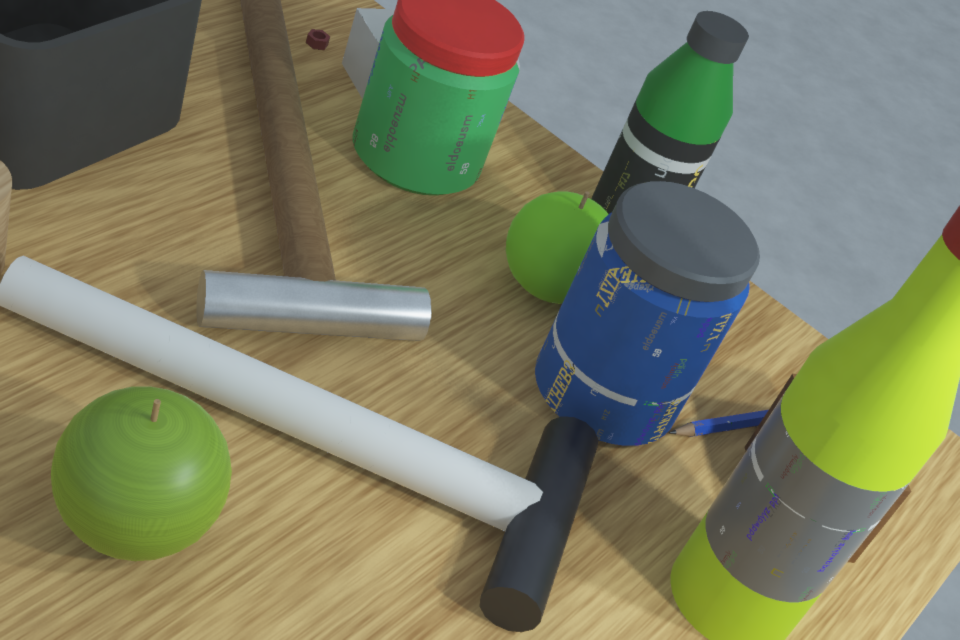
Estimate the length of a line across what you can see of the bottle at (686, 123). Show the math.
Actual span ≈ 5.0 cm
Opposite edges: (635, 100), (719, 138)
Apparent span = √((719 − 635)² + (138 − 100)²) = 92 px
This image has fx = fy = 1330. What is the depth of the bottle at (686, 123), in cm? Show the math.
Distance from the camera = focal length × actual span ÷ apparent span = 1330 × 5.0 ÷ 92 = 72.3 cm
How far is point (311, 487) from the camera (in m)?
0.58
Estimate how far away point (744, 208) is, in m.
2.09
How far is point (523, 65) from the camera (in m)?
2.21
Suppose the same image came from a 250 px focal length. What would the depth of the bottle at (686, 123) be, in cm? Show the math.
Distance from the camera = focal length × actual span ÷ apparent span = 250 × 5.0 ÷ 92 = 13.6 cm
